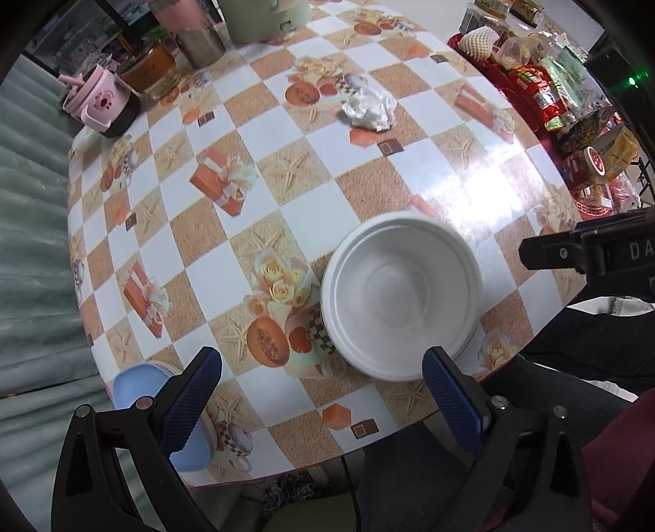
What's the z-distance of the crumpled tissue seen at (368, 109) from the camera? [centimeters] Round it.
23 cm
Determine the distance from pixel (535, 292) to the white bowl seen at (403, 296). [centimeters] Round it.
17 cm
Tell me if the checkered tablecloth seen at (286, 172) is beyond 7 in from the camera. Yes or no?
Yes
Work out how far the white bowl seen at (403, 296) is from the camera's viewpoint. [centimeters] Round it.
23 cm
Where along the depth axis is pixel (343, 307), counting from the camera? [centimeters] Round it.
20 cm
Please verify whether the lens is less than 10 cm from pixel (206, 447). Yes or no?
No
